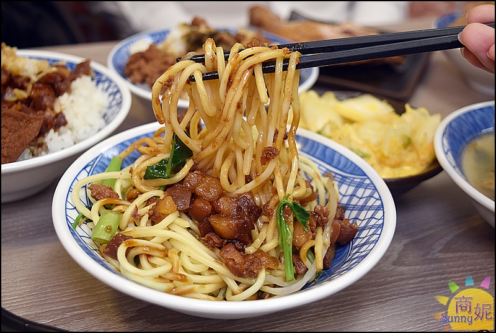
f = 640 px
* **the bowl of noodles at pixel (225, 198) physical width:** 163 millimeters.
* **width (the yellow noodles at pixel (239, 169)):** 126 millimeters.
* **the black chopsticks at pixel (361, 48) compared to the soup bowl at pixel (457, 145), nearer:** The black chopsticks.
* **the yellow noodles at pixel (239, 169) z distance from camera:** 316 millimeters.
